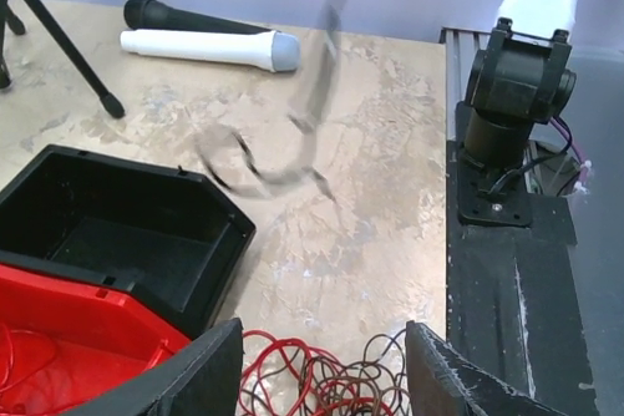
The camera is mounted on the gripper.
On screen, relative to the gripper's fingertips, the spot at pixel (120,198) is higher.
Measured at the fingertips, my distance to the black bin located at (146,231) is 0.352 metres.
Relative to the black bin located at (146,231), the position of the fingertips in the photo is lower.
